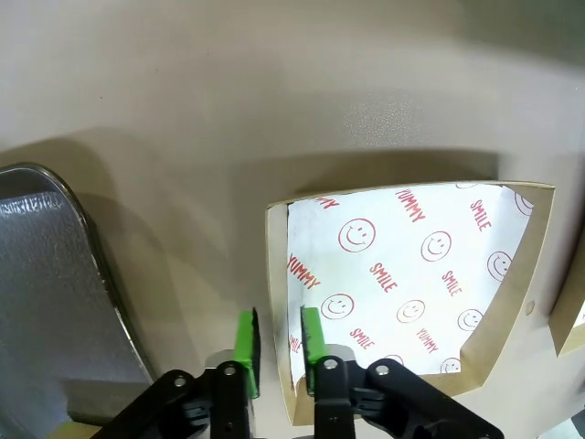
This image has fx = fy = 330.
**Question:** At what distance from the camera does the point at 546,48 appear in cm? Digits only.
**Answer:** 11.9

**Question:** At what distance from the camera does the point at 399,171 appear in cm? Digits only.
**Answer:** 14.5

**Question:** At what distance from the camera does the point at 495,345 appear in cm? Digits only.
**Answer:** 16.6

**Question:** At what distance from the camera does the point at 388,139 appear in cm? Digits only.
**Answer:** 13.9

